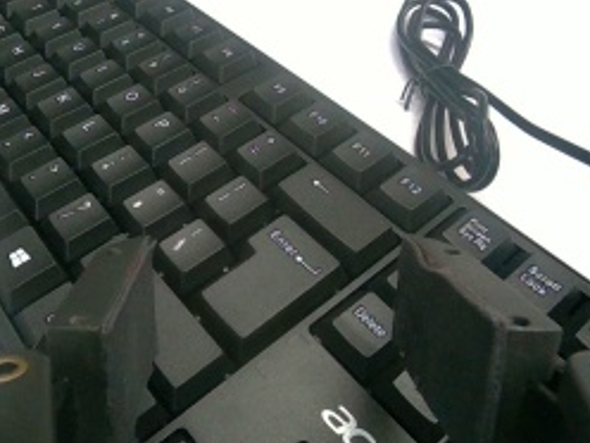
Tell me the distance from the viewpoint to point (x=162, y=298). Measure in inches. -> 5.0 inches.
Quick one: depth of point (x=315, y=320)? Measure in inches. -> 5.1 inches.
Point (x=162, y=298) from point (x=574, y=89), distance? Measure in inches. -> 7.7 inches.
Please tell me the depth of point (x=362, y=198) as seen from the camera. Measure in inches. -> 6.1 inches.
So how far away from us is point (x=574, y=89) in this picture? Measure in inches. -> 9.1 inches.
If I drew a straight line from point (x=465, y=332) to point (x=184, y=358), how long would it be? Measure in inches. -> 2.6 inches.
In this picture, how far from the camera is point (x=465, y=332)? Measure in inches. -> 3.0 inches.
